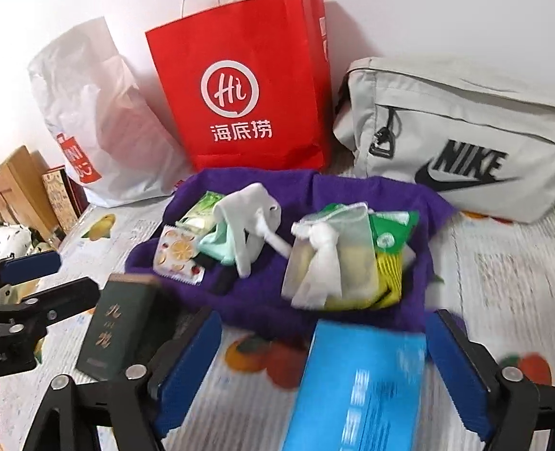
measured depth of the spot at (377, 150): 34 cm.
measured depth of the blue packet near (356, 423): 16 cm.
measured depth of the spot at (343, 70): 42 cm.
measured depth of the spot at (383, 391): 17 cm.
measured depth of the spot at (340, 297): 24 cm.
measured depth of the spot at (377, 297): 24 cm.
